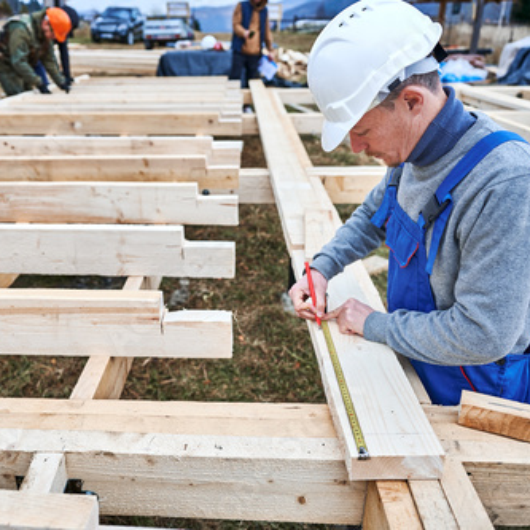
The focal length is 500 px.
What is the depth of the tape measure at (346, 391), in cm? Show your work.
Endpoints: (325, 322), (365, 459)
Actual size ≈ 41.1 cm
Size in the image = √((365 - 325)² + (459 - 322)²) = 143 px
Distance from the camera = focal length · actual size / size in the image = 500 · 41.1 / 143 = 143.7 cm
